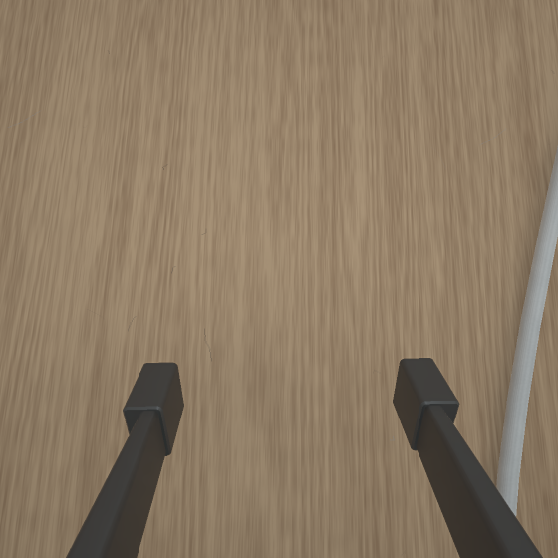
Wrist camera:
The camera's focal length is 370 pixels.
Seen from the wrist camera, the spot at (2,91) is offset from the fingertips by 0.12 m left.
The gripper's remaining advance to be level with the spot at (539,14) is 0.13 m.
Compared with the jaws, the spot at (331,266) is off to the right.
